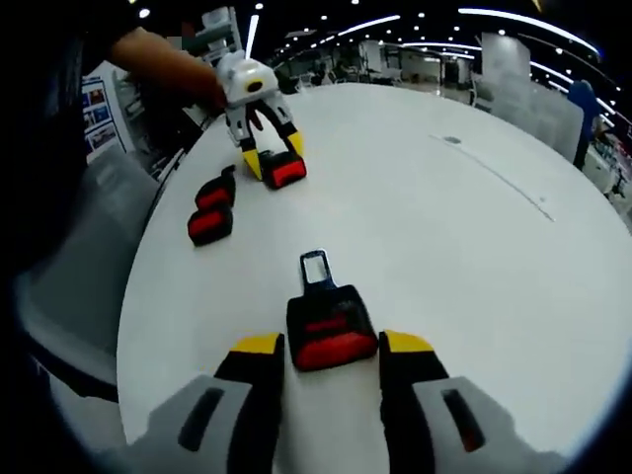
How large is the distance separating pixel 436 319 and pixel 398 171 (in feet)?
0.658

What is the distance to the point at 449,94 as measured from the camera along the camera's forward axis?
3.542 m

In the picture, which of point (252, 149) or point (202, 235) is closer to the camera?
point (202, 235)

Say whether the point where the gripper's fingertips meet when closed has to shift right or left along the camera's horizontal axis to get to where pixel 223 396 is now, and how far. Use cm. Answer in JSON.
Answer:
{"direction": "left", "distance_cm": 3.7}

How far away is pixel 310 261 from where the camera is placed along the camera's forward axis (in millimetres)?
173

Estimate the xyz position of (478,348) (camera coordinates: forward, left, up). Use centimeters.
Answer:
(10.0, -10.7, -7.3)

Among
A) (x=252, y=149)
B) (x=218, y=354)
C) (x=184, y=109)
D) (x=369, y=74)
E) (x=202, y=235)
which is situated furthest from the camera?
(x=369, y=74)

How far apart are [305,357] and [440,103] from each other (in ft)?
3.205

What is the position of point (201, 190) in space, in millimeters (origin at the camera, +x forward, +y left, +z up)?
(242, 164, 71)

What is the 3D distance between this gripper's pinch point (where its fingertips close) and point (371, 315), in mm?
33

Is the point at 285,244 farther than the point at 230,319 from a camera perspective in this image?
Yes

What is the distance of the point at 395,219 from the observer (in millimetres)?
194

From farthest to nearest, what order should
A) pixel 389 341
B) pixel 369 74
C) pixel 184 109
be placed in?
pixel 369 74, pixel 184 109, pixel 389 341

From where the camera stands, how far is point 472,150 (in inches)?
11.54

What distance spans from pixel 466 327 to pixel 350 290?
0.298 feet

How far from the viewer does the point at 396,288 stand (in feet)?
0.478

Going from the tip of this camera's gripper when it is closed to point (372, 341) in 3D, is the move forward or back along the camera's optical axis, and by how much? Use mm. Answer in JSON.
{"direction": "back", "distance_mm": 23}

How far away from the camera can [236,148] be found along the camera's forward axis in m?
0.438

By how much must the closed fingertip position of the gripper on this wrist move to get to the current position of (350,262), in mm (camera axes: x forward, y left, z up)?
(43, -18, 46)

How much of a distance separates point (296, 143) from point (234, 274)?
0.682 ft

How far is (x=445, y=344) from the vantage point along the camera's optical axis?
0.360 ft

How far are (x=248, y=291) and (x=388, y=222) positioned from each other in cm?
14.1

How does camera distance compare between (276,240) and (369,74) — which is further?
(369,74)

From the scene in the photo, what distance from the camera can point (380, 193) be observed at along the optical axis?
22.7cm

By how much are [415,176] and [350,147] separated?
0.135m

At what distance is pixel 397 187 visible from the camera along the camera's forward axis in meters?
0.231

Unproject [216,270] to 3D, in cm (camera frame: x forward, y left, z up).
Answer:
(18.3, 10.3, -2.7)
